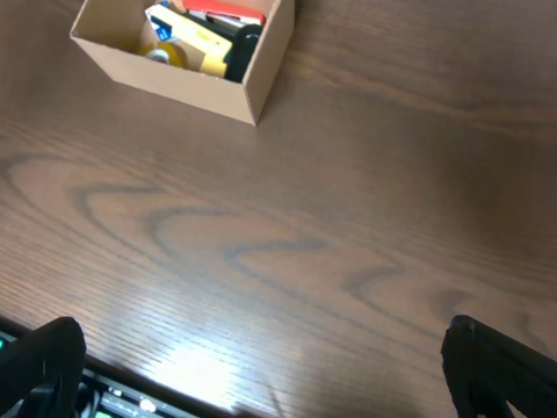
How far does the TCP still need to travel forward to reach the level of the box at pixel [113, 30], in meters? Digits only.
0.401
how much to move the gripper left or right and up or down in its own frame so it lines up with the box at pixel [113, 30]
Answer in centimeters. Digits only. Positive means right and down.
(-16.9, -7.7)
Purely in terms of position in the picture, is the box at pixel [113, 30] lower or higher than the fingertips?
higher
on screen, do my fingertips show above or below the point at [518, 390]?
above
